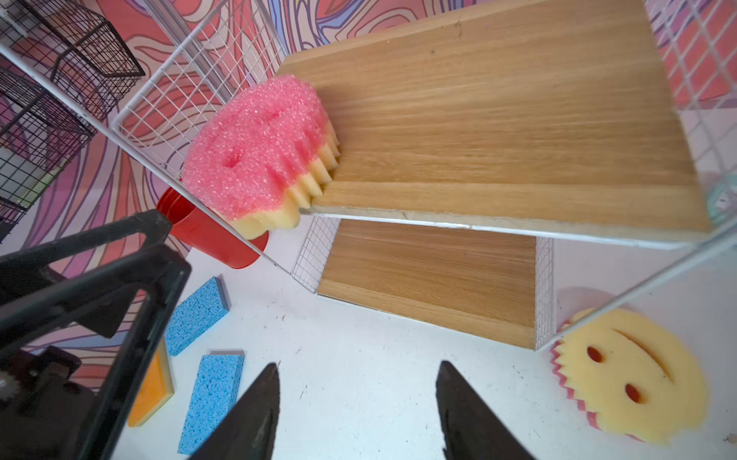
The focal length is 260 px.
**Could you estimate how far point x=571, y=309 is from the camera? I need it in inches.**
Point x=571, y=309 appears at a camera distance of 11.8 inches.

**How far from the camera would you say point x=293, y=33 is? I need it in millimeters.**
The range from the camera to point x=293, y=33 is 502 millimeters.

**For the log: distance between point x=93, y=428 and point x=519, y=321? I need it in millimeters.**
The estimated distance from point x=519, y=321 to point x=93, y=428 is 354 millimeters.

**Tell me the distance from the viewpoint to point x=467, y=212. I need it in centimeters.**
The range from the camera to point x=467, y=212 is 12.5 centimeters.

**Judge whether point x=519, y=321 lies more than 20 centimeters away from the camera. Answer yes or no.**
yes

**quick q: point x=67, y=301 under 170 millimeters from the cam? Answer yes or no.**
yes

